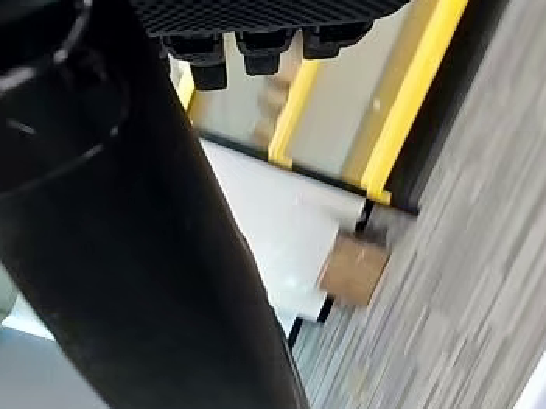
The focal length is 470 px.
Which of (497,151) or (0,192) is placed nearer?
(0,192)

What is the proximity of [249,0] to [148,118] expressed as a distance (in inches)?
0.93

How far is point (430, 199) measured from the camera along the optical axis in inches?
65.25

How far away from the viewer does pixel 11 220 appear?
0.057m

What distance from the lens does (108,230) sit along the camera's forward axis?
61 millimetres

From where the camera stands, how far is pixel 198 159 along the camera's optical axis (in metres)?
0.069

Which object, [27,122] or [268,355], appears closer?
[27,122]

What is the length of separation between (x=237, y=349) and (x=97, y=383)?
0.93 inches

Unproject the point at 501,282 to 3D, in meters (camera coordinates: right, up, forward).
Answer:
(0.535, -0.182, 1.197)

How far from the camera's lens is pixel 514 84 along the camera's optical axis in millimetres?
1382

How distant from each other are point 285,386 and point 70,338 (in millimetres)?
40

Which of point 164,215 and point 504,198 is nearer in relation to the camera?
point 164,215

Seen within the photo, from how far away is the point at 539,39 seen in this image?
4.354 feet

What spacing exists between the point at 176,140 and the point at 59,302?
0.094 feet

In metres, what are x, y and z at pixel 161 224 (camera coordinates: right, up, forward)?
(-0.016, -0.003, 0.064)

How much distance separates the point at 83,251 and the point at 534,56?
150.8cm

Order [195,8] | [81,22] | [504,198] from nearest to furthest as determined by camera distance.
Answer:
1. [81,22]
2. [195,8]
3. [504,198]

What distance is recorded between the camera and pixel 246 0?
0.067 metres

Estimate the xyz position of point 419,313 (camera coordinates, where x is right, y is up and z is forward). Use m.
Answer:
(0.441, -0.332, 1.521)

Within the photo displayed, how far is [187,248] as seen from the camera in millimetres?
67

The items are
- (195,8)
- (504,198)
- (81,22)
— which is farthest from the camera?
(504,198)

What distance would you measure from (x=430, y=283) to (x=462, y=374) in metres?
0.321

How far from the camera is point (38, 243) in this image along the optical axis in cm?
5.9
